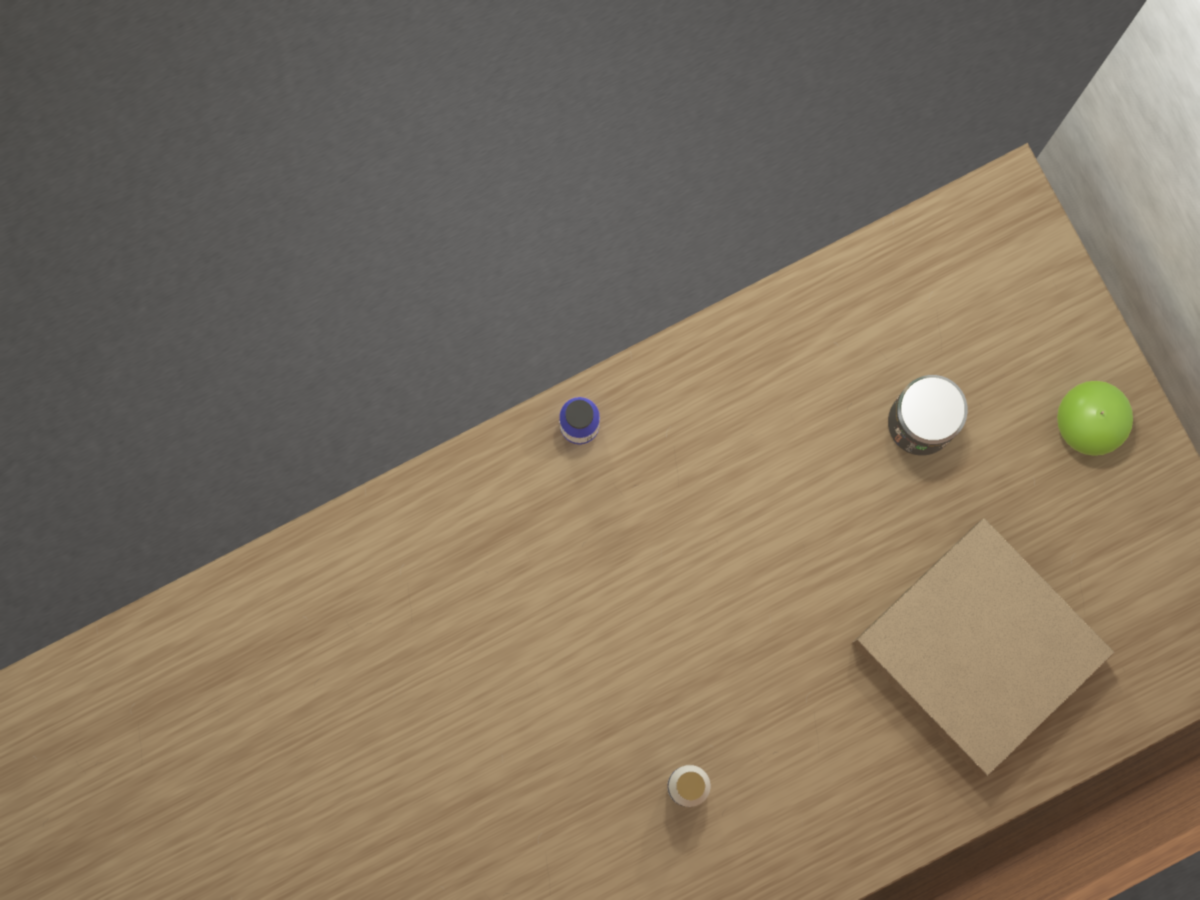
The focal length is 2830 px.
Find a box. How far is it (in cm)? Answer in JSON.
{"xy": [983, 648], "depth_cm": 300.3}
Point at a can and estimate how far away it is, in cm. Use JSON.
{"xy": [927, 415], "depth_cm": 299.1}
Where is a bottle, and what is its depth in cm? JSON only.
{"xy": [688, 786], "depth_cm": 294.2}
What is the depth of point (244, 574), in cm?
307.8
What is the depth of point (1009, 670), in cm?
300.0
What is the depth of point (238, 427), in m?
3.903
